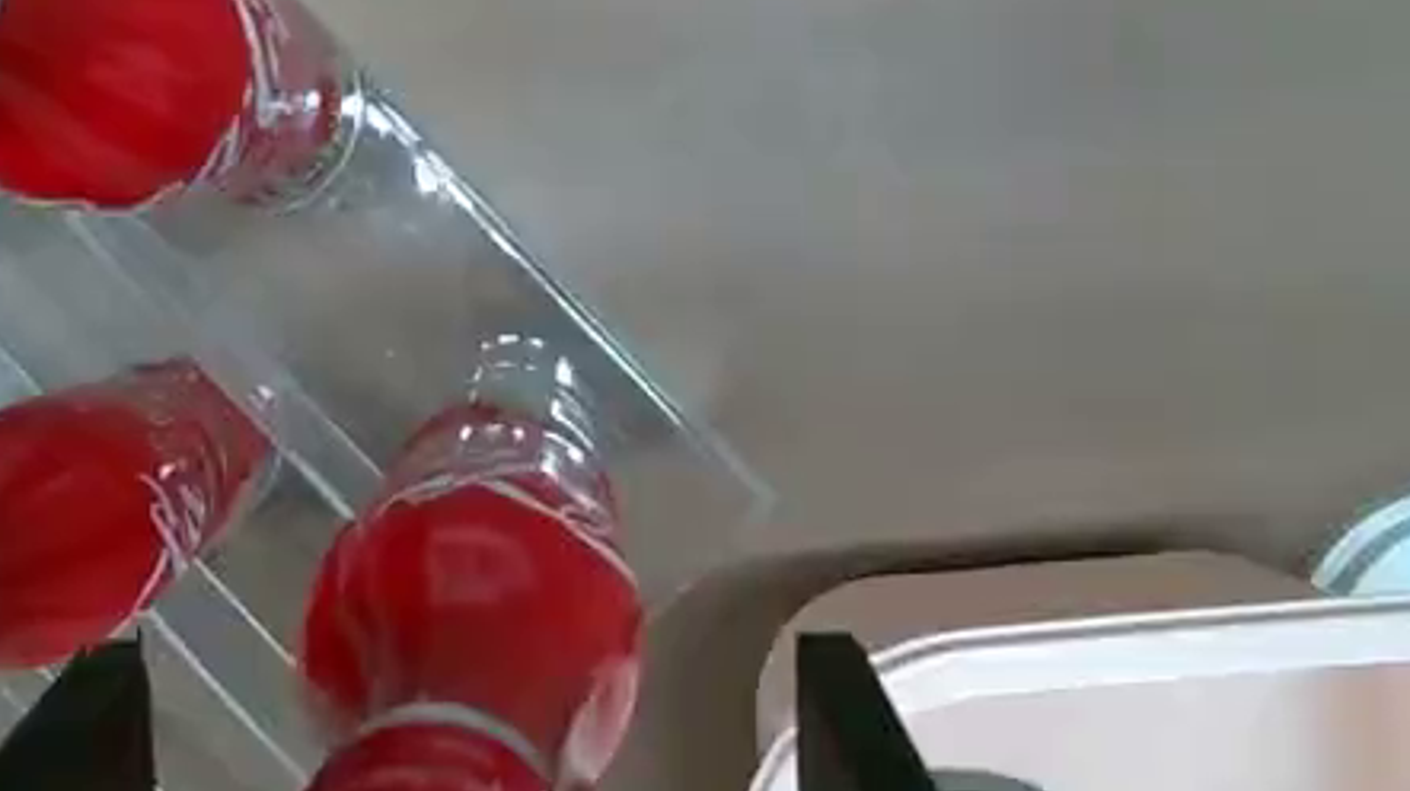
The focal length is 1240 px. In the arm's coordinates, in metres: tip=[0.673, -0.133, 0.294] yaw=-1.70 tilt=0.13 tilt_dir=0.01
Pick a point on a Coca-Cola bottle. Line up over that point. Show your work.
Coca-Cola bottle: pixel (451, 728)
Going straight down, the gripper lands at: (481, 654)
Gap right in the picture ≈ -0.001 m
Gap up in the picture ≈ 0.005 m, after correcting for the viewing angle (in raw pixels, the point is below the landing spot)
Picture right, in the arm's axes = (cos(yaw), sin(yaw)) = (cos(-1.70), sin(-1.70)) = (-0.129, -0.992)
Picture up, in the arm's axes = (-sin(yaw), cos(yaw)) = (0.992, -0.129)
Move = gap right × picture right + gap up × picture up = -0.001 × (-0.129, -0.992) + 0.005 × (0.992, -0.129) = (0.005, 0.000) m
New position = tip + move = (0.673, -0.133) + (0.005, 0.000) = (0.678, -0.133) m
Distance to move = √(0.005² + 0.000²) = 0.005 m
Already lined up (within 0.02 m)? 0.005 < 0.02, so yes
